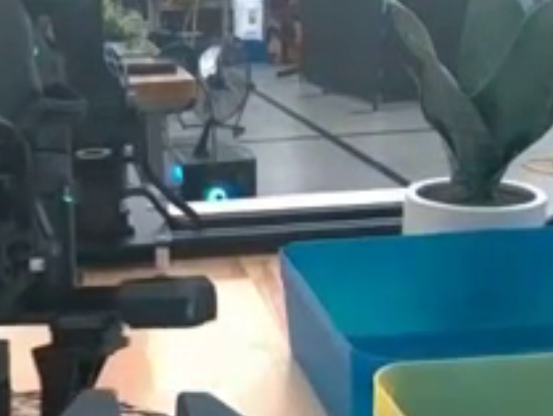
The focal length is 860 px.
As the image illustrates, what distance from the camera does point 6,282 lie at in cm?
31.4

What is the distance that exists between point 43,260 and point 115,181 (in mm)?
389

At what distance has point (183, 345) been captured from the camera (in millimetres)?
591

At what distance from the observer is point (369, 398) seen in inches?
17.34

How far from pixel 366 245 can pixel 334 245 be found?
2.1cm

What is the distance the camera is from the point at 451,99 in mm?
641

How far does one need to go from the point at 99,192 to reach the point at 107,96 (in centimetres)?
8.6

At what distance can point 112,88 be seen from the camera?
2.229ft

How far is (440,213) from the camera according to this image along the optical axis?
64.6cm

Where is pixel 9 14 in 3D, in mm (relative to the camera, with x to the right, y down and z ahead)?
(-102, -74, 317)

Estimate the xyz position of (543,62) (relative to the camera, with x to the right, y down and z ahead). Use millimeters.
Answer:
(165, -91, 607)

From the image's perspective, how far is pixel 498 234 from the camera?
0.608 metres

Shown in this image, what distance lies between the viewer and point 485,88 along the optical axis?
2.052 feet

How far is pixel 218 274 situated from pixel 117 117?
0.518ft

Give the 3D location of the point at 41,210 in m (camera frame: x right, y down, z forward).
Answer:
(-0.095, 0.000, 0.335)

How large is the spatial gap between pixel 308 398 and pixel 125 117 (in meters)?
0.292

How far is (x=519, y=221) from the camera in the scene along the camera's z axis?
643 millimetres
